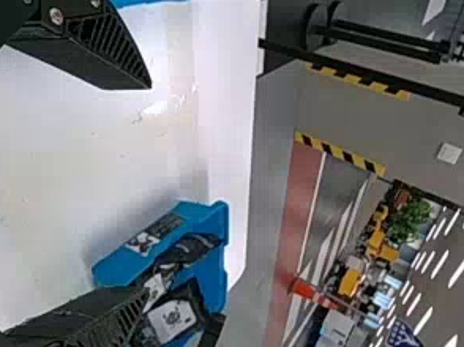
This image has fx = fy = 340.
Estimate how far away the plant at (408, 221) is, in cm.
1109.2
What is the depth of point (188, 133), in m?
0.527
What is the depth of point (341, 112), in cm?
256.6
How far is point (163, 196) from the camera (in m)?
0.536
